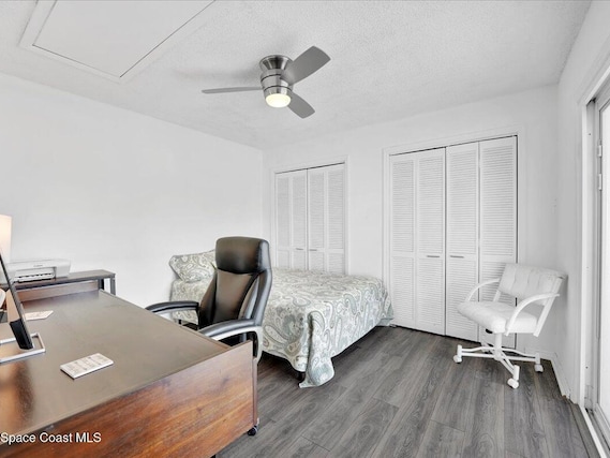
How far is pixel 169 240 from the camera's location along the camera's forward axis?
3535 millimetres

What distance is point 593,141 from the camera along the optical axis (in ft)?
6.28

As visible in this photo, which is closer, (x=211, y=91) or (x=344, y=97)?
(x=211, y=91)

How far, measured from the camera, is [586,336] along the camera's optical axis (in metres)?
1.91

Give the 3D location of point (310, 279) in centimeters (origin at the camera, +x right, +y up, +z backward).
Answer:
(6, -60, -347)

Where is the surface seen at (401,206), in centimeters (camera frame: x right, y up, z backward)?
(115, 27, -348)

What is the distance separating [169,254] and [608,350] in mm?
3929

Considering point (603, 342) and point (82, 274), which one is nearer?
point (603, 342)

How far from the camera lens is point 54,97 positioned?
8.54 ft

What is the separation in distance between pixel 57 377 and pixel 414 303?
3.28 m

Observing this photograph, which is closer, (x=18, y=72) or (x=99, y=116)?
(x=18, y=72)

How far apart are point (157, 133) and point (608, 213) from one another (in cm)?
406

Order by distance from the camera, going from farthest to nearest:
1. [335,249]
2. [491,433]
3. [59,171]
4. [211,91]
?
[335,249] > [59,171] > [211,91] > [491,433]

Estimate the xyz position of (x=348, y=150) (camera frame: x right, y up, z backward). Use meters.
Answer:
(0.58, 1.04, -3.85)

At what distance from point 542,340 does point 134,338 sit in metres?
3.27

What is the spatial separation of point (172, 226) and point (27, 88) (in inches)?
70.5

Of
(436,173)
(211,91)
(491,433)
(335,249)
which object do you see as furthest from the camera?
(335,249)

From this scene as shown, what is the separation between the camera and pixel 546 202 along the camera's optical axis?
8.74ft

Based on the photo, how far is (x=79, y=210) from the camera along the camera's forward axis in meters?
2.78

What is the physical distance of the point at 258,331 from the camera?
1718 millimetres

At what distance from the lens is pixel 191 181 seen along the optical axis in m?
3.76

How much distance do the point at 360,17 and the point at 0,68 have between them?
9.22 feet

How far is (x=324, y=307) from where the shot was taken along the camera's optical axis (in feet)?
7.87
